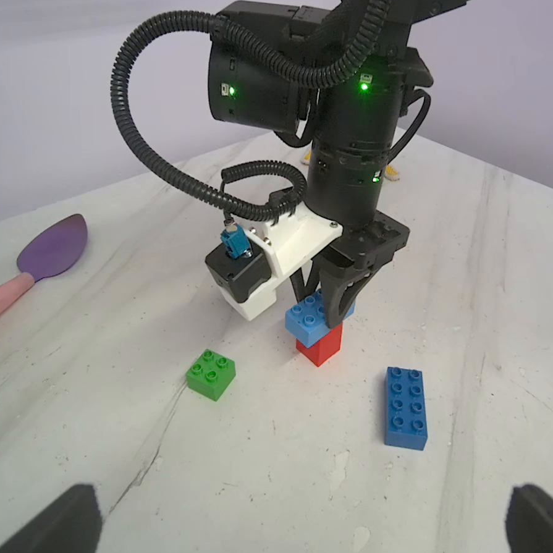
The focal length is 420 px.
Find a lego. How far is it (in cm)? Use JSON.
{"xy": [403, 382], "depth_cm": 38.2}
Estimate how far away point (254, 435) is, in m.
0.355
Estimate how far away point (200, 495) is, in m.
0.316
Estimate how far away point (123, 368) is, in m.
0.398
